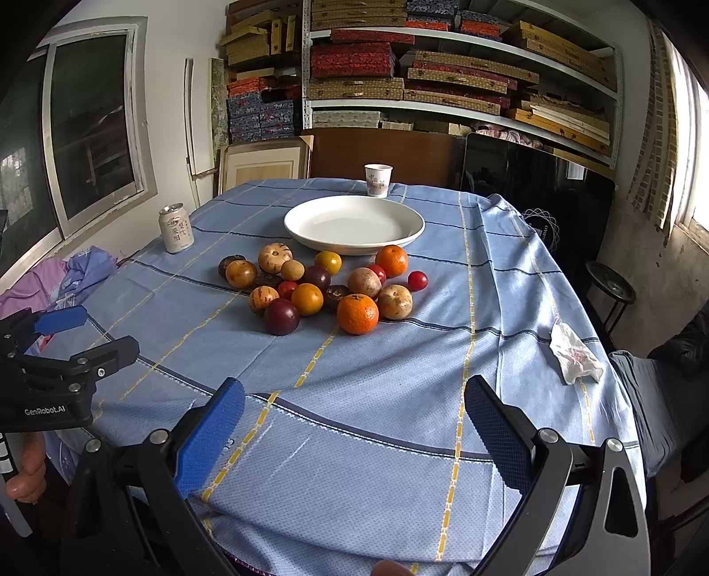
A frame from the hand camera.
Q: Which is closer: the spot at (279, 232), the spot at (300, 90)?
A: spot at (279, 232)
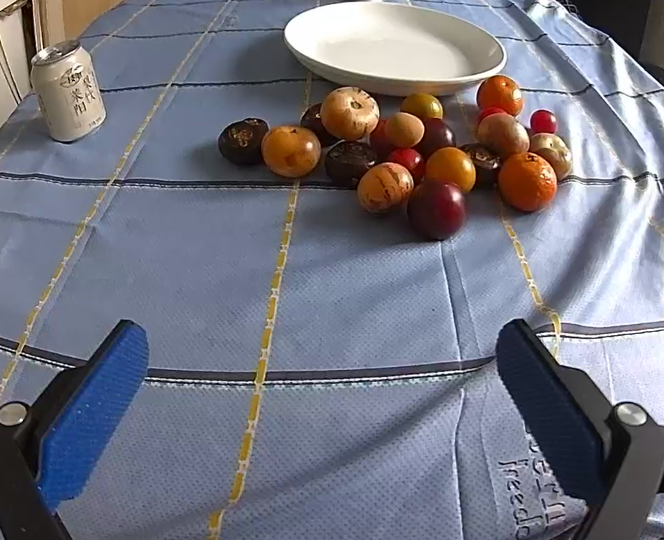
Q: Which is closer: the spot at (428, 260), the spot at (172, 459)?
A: spot at (172, 459)
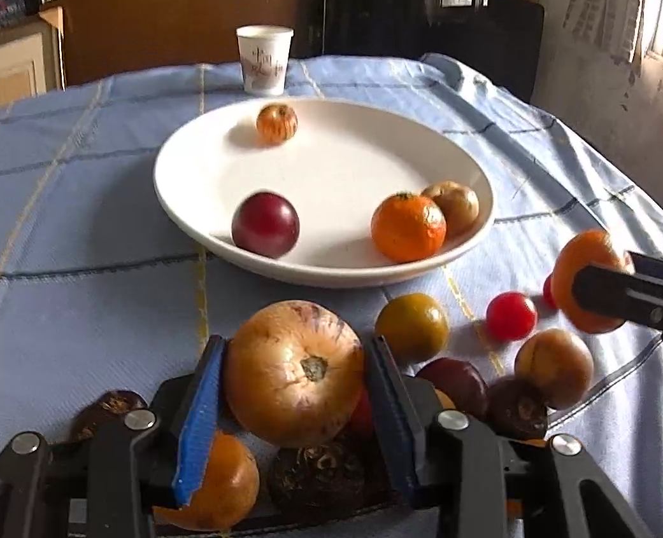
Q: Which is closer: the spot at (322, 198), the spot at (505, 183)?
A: spot at (322, 198)
